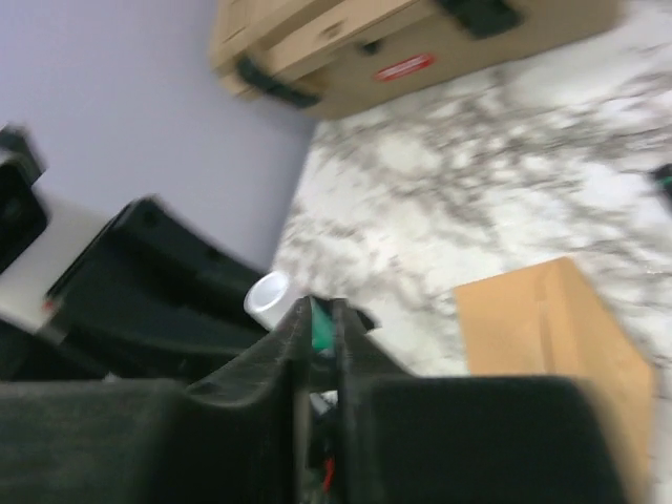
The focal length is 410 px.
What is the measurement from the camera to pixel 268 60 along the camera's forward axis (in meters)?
0.467

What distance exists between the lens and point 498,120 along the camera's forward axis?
457 mm

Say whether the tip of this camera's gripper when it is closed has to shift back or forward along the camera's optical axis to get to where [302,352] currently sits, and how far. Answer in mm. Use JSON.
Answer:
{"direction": "back", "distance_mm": 41}

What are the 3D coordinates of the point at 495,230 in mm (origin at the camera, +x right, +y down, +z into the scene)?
(167, -26, 441)

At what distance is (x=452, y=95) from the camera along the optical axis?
1.665 feet

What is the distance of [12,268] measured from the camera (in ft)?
0.539

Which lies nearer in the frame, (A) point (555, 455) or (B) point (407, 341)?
(A) point (555, 455)

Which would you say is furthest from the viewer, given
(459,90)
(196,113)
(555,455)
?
(196,113)

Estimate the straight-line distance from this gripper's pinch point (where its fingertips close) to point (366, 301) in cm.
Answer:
41.3

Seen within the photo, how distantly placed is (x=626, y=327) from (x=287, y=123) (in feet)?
1.878

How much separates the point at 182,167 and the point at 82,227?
18.64 inches

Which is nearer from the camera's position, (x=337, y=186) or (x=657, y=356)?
(x=657, y=356)

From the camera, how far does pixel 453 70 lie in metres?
0.480

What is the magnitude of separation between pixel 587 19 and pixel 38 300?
464mm

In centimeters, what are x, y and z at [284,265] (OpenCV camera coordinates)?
(-9.4, 1.7, 70.6)

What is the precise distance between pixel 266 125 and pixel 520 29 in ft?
1.381

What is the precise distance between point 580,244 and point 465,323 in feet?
0.455

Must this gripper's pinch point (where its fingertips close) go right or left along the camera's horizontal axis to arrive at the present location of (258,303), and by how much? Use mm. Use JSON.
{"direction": "left", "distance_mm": 26}

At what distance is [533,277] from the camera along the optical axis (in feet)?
1.324

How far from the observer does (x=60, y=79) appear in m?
0.501

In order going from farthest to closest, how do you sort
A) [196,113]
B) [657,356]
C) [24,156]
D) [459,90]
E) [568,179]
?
[196,113] → [459,90] → [568,179] → [657,356] → [24,156]

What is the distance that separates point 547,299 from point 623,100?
194 mm

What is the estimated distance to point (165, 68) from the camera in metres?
0.568

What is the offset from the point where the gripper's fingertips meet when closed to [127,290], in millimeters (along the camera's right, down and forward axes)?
(-81, -5, 19)

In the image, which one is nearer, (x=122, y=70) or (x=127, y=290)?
(x=127, y=290)

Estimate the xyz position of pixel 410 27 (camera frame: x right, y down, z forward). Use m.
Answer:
(0.069, -0.221, 0.397)

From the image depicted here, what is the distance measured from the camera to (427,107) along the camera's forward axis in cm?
53.2
